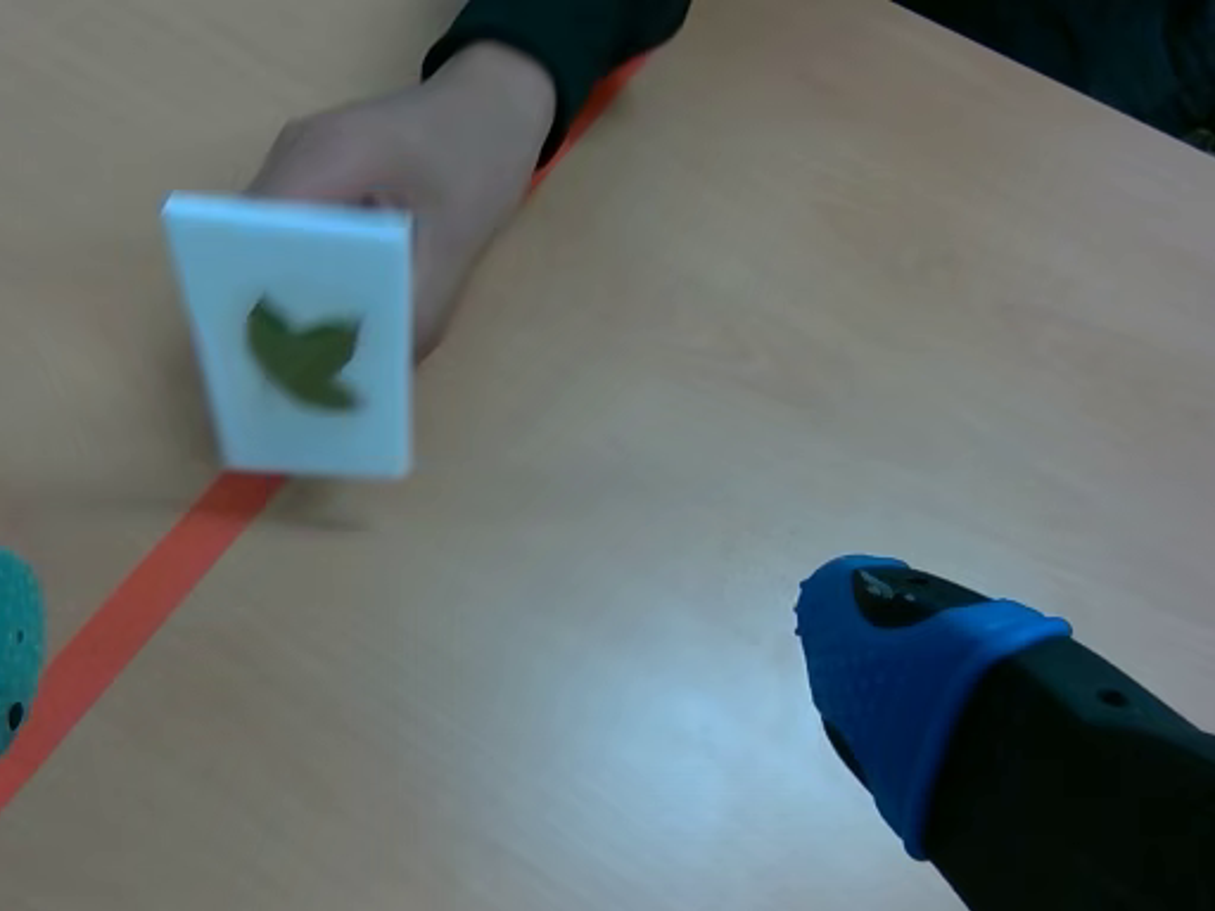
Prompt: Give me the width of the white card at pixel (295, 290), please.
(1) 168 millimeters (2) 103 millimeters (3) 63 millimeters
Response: 3

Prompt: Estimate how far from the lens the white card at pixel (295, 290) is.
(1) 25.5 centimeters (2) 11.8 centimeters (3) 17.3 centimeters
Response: 1

